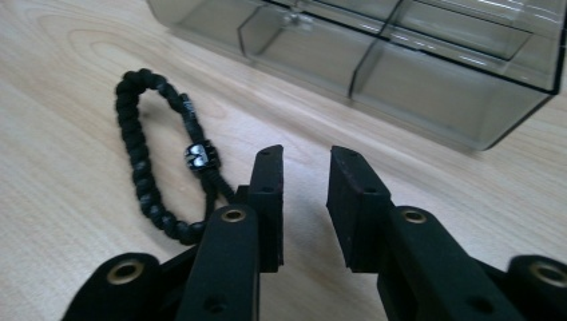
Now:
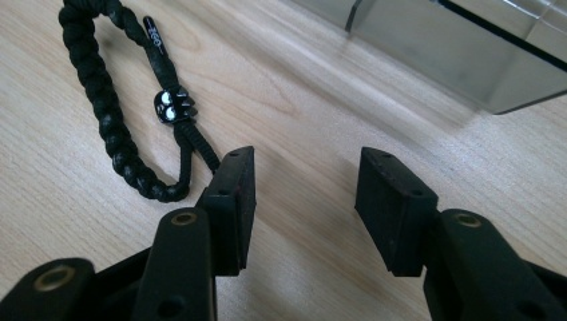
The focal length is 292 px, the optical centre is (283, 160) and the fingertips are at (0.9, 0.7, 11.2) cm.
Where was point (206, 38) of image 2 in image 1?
[231, 109]
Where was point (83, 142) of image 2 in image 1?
[109, 195]
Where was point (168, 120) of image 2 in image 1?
[196, 166]
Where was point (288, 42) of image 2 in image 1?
[300, 110]
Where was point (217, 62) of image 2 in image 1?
[240, 126]
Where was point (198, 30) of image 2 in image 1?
[224, 104]
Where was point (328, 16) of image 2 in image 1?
[331, 88]
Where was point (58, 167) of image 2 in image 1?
[77, 219]
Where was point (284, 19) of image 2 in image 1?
[295, 95]
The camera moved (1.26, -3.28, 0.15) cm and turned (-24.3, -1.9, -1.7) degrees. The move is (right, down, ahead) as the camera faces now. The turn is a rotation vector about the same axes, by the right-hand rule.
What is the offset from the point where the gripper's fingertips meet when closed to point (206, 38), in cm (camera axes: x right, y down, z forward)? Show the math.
In image 1: (231, 109)
Lens distortion: small
Without the rotation = (231, 109) rotated by (24.3, 1.9, 1.7) degrees = (236, -40)
Parallax in y = -40 - 38 = -78 px
Pixels from centre = -40 - 160 = -200 px
Depth = (focal length × move down - pixels from centre × move ahead) / parallax = (292 × (-3.28) - (-200) × 0.15) / (-78) = (-957.76 - (-30)) / (-78) = -927.76 / (-78) = 11.9 cm
Right of the camera = (x - centre x) × depth / focal length = (206 - 283) × 11.9 / 292 = -3.1 cm
Down from the camera = (y - centre y) × depth / focal length = (38 - 160) × 11.9 / 292 = -5.0 cm
From the fingertips = (right, down, depth) - fingertips = (-3.1, -5.0, 11.9) - (0.9, 0.7, 11.2) = (-4.0, -5.7, 0.7) cm
Between the fingers? no
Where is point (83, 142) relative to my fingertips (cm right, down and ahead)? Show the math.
In image 1: (109, 195)
Lens distortion: small
Without the rotation = (109, 195) rotated by (24.3, 1.9, 1.7) degrees = (116, 63)
Parallax in y = 63 - 142 = -79 px
Pixels from centre = 63 - 160 = -97 px
Depth = (focal length × move down - pixels from centre × move ahead) / parallax = (292 × (-3.28) - (-97) × 0.15) / (-79) = (-957.76 - (-14.55)) / (-79) = -943.21 / (-79) = 11.9 cm
Right of the camera = (x - centre x) × depth / focal length = (83 - 283) × 11.9 / 292 = -8.2 cm
Down from the camera = (y - centre y) × depth / focal length = (142 - 160) × 11.9 / 292 = -0.7 cm
From the fingertips = (right, down, depth) - fingertips = (-8.2, -0.7, 11.9) - (0.9, 0.7, 11.2) = (-9.1, -1.4, 0.7) cm
Between the fingers? no
